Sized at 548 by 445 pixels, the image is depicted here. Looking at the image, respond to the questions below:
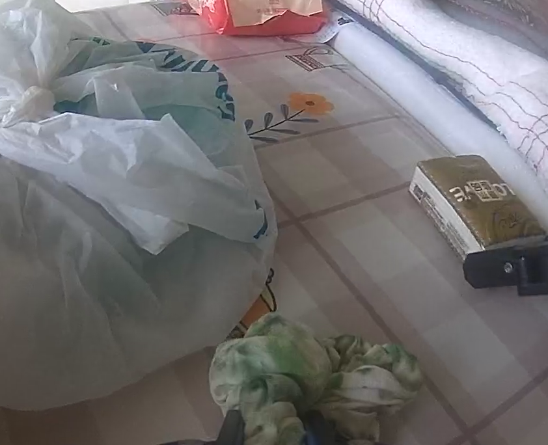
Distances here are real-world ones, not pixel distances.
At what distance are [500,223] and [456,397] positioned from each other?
0.104 metres

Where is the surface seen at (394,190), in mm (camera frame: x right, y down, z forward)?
(76, -22, 306)

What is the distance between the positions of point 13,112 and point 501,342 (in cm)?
24.3

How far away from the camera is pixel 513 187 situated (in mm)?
321

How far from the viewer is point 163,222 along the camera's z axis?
0.577 feet

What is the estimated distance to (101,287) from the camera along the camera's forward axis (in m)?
0.170

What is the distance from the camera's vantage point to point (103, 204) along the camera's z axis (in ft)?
0.562

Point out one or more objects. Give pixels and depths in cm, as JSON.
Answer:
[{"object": "checked bed sheet", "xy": [366, 177], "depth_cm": 31.3}, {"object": "crumpled green-and-white cloth", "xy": [307, 379], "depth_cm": 13.3}, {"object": "red-and-pink packet", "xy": [261, 2], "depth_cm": 45.8}, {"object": "knotted white plastic bag", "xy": [40, 256], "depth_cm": 15.7}, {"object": "pack", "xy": [470, 203], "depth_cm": 26.2}]

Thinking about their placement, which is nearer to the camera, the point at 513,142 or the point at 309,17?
the point at 513,142

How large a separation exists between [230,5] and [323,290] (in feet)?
1.078

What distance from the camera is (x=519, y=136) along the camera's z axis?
1.073 ft

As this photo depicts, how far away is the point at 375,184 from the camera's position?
30.8 centimetres

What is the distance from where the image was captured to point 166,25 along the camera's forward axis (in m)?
0.501

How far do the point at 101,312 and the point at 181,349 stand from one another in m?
0.039

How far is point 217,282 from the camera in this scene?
204 mm

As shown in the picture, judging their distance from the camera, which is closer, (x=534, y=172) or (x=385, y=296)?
(x=385, y=296)

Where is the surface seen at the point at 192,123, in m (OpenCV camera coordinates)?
(-0.035, -0.044, 0.212)

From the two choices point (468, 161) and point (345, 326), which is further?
point (468, 161)
